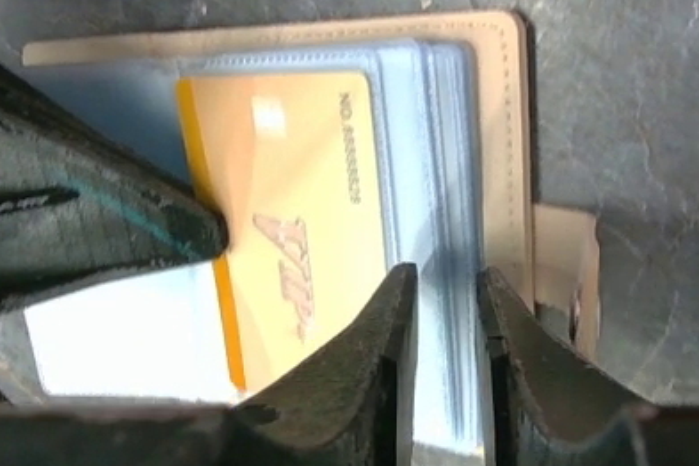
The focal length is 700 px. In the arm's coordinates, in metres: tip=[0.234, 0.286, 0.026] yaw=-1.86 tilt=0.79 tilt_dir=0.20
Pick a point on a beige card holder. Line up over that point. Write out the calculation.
Beige card holder: pixel (546, 246)
Where the gripper would land: (453, 275)
Error right in the picture ~ 0.019 m
Error up in the picture ~ 0.008 m
Picture right, in the arm's axes = (cos(yaw), sin(yaw)) = (cos(-1.86), sin(-1.86)) = (-0.285, -0.958)
Picture up, in the arm's axes = (-sin(yaw), cos(yaw)) = (0.958, -0.285)
Move = error right * picture right + error up * picture up = 0.019 * (-0.285, -0.958) + 0.008 * (0.958, -0.285) = (0.002, -0.020) m
Goal = tip + move = (0.234, 0.286) + (0.002, -0.020) = (0.236, 0.266) m
Distance to move = sqrt(0.002**2 + (-0.020)**2) = 0.02010 m
Lined up already (within 0.02 m)? 0.02010 >= 0.02, so no
